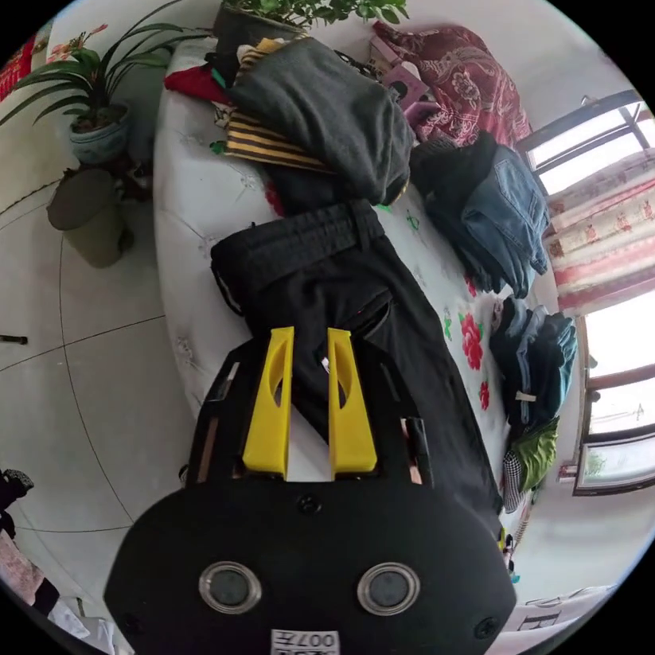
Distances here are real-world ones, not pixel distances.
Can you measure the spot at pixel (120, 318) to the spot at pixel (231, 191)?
My estimate is 103.9 cm.
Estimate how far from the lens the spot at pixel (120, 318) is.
About 81.1 cm from the camera.
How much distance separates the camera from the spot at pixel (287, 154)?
The depth is 27.8 cm.
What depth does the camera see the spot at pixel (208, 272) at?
Its depth is about 24.2 cm.
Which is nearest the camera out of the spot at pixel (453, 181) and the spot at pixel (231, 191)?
The closer one is the spot at pixel (231, 191).
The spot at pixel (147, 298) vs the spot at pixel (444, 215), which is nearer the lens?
Should be the spot at pixel (444, 215).
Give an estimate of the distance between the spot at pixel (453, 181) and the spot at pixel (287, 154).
The distance is about 48.1 cm.
